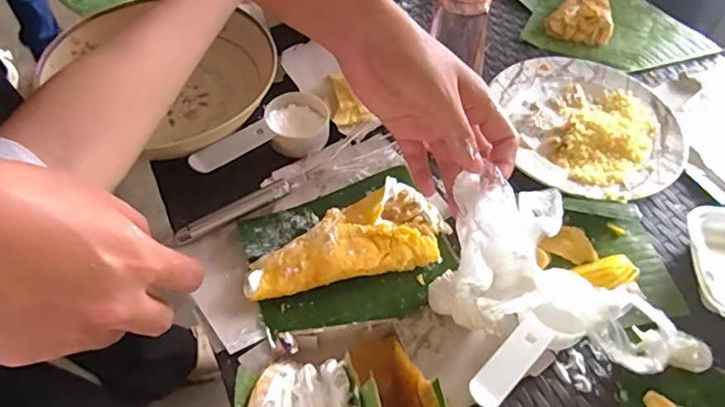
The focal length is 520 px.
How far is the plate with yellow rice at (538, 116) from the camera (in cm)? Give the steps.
Edges: (503, 111), (687, 142)
Physical span ≈ 21.5 cm
Apparent span = √((687 - 503)² + (142 - 111)²) = 187 px
Distance = focal length × physical span / apparent span = 520 × 21.5 / 187 = 59.8 cm
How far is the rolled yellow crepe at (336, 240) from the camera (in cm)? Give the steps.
Edges: (249, 271), (451, 229)
Physical span ≈ 19.3 cm
Apparent span = √((451 - 249)² + (271 - 229)²) = 206 px
Distance = focal length × physical span / apparent span = 520 × 19.3 / 206 = 48.7 cm
